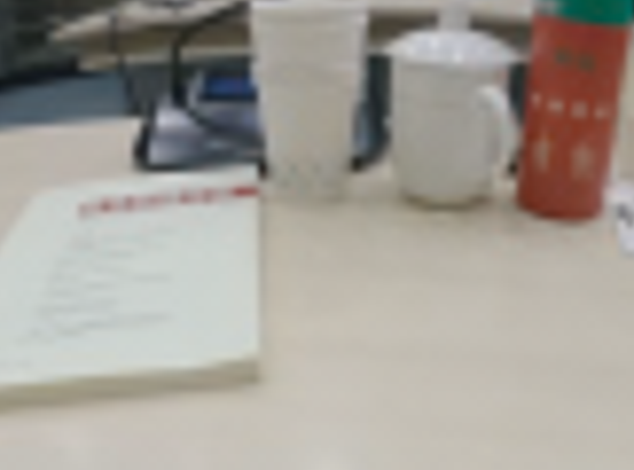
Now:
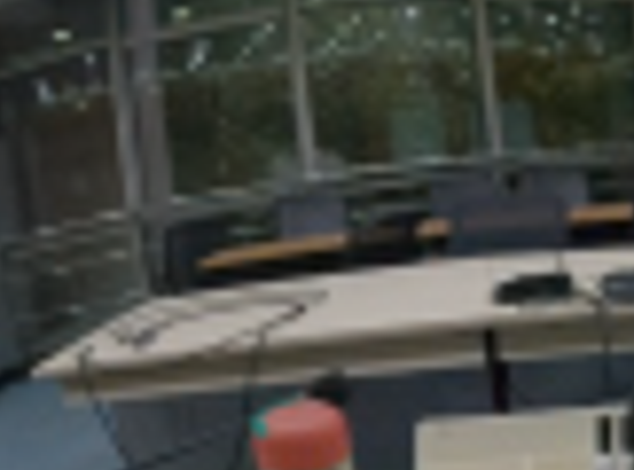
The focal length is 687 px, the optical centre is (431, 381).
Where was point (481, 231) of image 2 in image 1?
out of view
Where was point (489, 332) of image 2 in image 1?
hidden
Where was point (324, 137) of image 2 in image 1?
out of view
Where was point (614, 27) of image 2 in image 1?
out of view
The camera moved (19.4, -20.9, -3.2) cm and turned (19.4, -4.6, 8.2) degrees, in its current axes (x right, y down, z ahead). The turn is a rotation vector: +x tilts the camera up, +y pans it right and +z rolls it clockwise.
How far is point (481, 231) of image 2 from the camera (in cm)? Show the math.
Match in image 1: out of view, so can't triangulate
Depth by eye ≈ 264.6 cm
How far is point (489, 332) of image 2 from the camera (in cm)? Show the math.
Match in image 1: hidden, so can't triangulate
Depth by eye ≈ 163.8 cm
